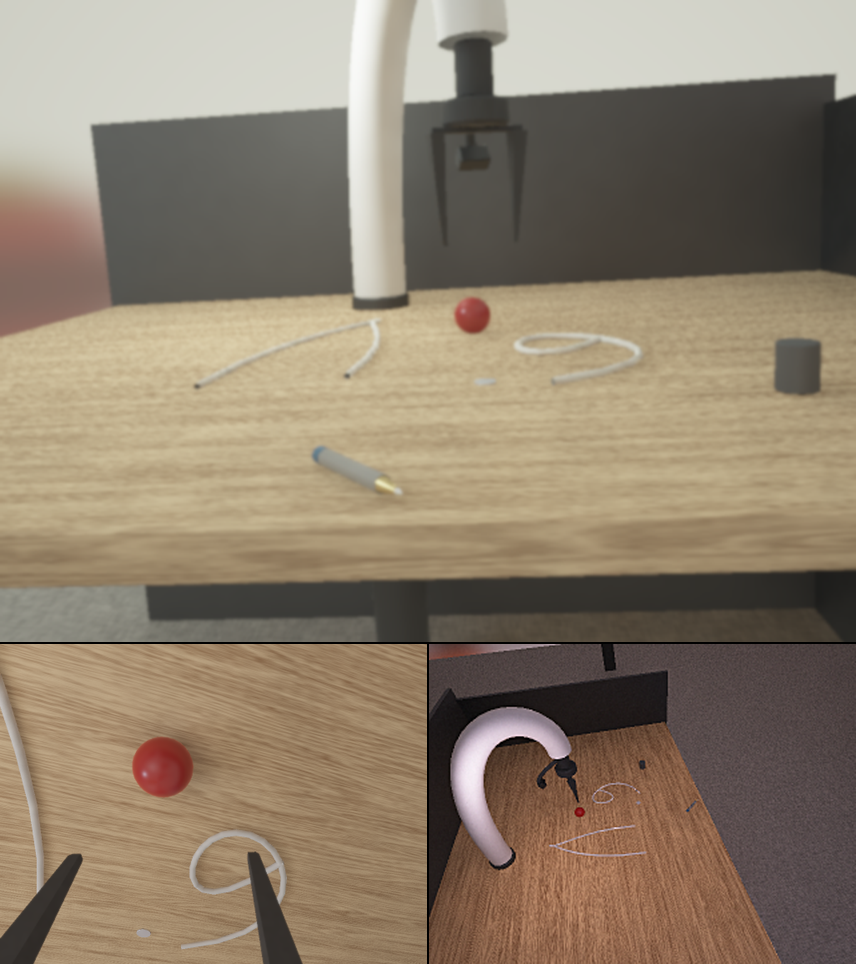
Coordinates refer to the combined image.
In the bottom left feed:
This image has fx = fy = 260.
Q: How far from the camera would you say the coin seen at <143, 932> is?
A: 34.0 cm.
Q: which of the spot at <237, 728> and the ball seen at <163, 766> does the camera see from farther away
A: The spot at <237, 728>.
